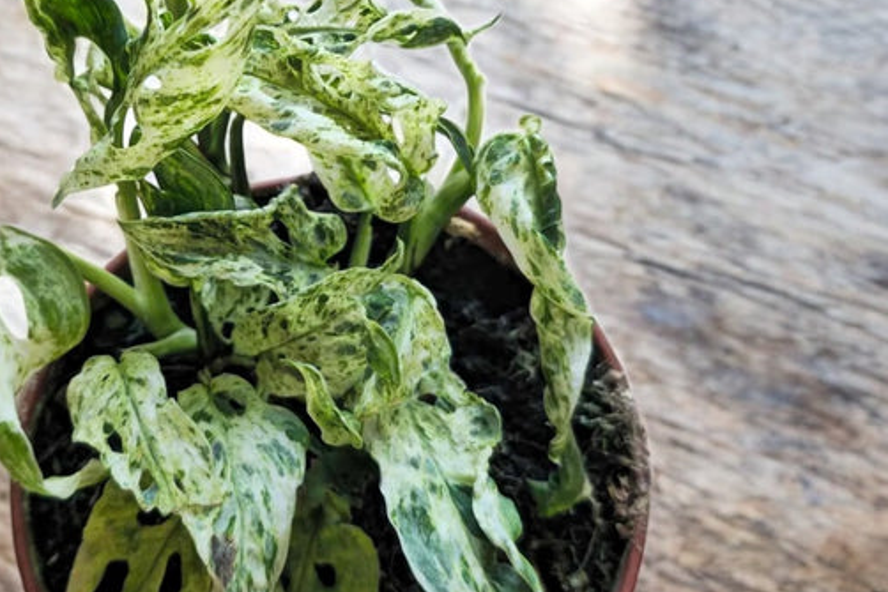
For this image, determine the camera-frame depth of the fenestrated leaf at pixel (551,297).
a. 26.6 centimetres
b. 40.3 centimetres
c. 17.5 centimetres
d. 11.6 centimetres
b

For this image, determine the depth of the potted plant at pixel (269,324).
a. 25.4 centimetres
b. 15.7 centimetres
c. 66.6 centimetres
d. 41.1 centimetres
d

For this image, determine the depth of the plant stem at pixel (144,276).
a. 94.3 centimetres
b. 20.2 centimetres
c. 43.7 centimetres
c

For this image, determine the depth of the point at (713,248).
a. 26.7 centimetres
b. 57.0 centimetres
b

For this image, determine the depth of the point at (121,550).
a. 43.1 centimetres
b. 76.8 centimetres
a

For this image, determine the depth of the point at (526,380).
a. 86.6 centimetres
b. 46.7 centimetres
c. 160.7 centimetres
b

